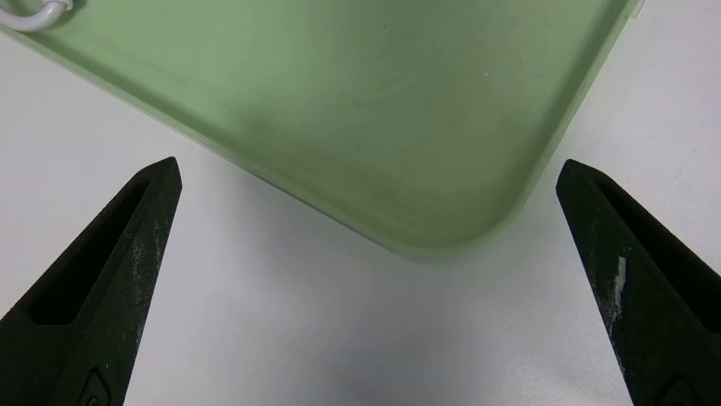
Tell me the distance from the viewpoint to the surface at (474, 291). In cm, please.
18.3 cm, roughly.

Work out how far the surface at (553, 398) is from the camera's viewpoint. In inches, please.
That's 7.0 in.

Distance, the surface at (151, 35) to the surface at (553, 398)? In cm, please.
I get 21.3 cm.

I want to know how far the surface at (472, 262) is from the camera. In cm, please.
Estimated at 18.4 cm.

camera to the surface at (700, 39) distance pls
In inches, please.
6.9 in from the camera.

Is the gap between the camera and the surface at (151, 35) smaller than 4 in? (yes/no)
no

